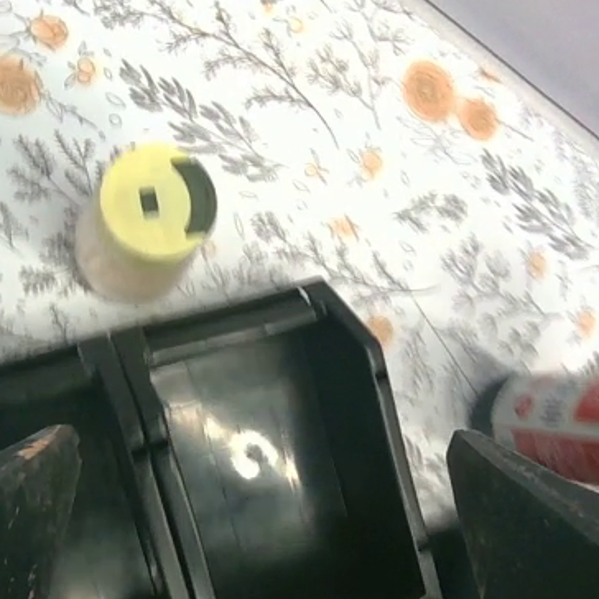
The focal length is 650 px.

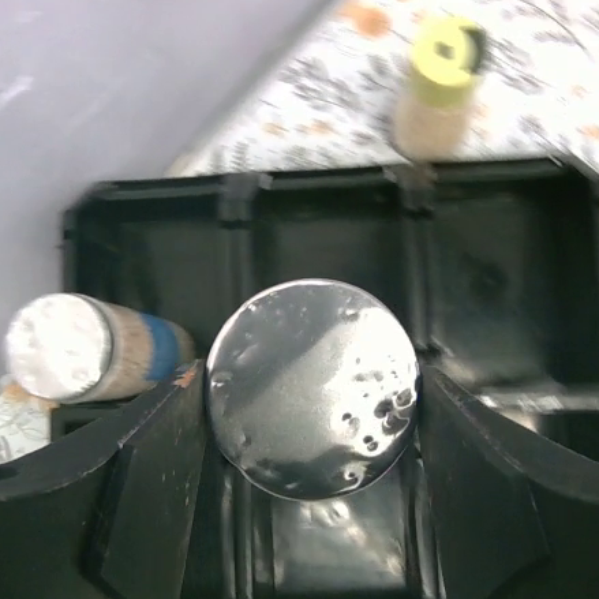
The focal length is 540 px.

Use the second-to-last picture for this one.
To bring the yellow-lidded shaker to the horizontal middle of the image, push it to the right.
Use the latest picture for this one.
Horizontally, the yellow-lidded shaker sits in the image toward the right.
